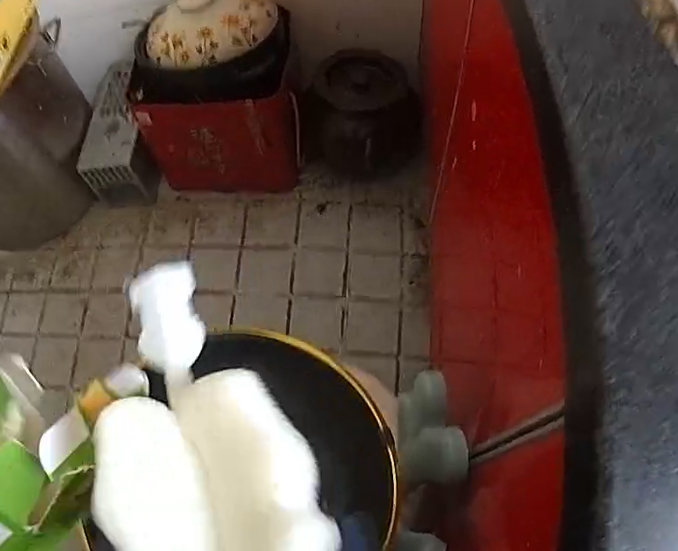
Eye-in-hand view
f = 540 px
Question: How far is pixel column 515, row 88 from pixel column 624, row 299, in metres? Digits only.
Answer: 0.268

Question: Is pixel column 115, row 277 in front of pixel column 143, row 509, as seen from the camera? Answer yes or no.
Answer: no

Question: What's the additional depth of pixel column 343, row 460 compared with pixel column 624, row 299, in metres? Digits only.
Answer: 0.276

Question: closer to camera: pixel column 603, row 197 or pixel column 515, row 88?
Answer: pixel column 603, row 197

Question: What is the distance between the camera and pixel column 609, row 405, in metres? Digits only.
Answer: 0.120

